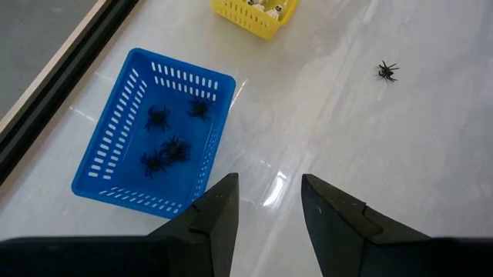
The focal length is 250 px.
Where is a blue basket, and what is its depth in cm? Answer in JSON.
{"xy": [154, 131], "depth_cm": 29.2}
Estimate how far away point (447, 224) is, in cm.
32.9
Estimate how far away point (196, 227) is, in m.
0.062
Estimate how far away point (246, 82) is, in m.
0.327
